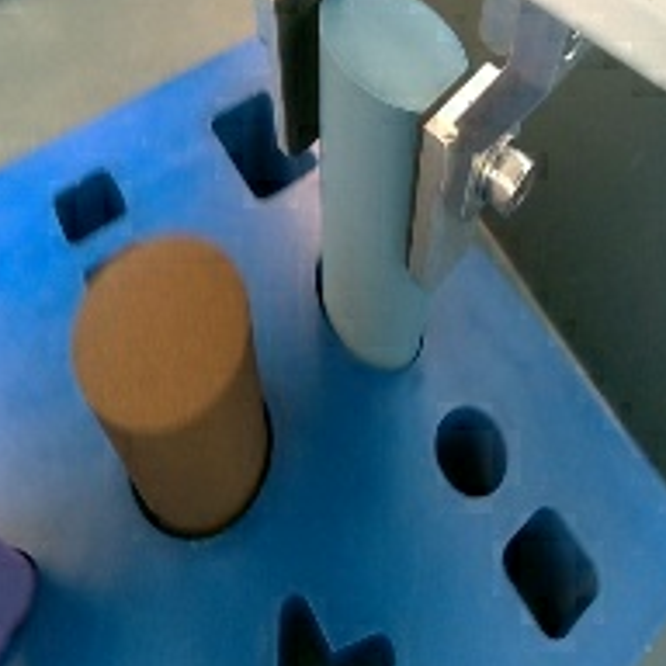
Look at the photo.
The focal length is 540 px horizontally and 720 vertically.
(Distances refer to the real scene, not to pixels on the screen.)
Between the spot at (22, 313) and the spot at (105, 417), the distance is 3.6in.
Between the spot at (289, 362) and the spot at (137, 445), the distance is 2.5in.
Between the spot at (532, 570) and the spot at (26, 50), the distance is 13.1in.
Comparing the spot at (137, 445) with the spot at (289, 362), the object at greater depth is the spot at (289, 362).
